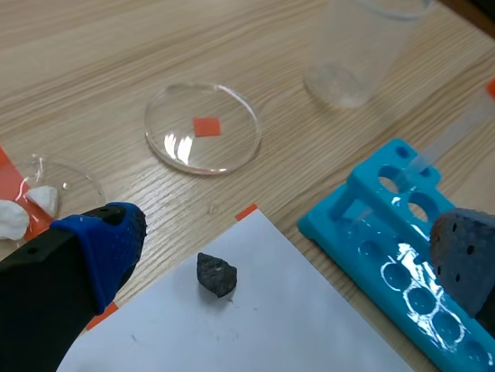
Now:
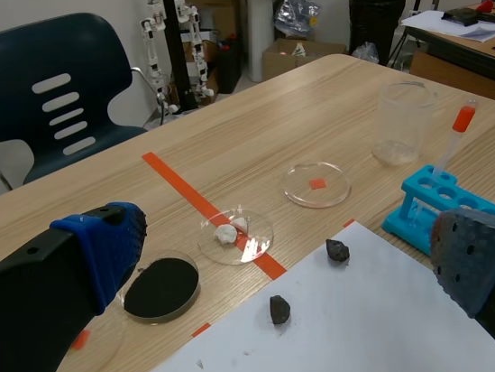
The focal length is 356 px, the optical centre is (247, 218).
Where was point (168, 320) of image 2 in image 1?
out of view
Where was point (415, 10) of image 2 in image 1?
out of view
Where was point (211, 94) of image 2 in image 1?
out of view
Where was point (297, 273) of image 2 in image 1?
[136, 314]
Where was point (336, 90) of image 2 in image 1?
out of view
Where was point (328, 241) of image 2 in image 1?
[201, 259]
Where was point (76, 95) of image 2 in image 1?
out of view
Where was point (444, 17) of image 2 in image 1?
out of view
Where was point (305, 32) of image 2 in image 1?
out of view
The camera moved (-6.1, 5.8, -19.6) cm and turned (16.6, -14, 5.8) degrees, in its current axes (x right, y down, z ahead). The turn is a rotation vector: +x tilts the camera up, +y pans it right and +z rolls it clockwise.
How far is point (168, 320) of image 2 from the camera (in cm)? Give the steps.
Same point in image 1: out of view, so can't triangulate
Depth by eye ≈ 35.5 cm
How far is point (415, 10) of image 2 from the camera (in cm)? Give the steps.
Same point in image 1: out of view, so can't triangulate
Depth by eye ≈ 202.1 cm
